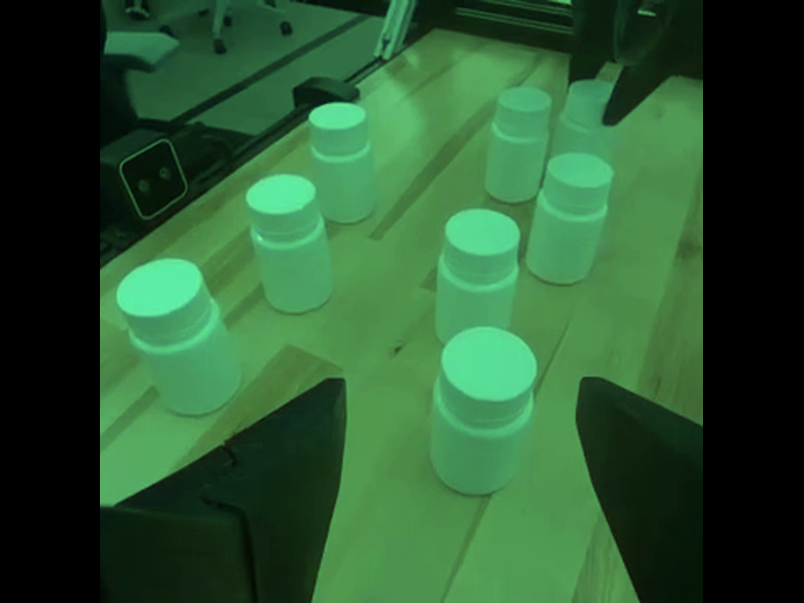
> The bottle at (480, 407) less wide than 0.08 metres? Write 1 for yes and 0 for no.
1
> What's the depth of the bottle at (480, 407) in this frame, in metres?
0.196 metres
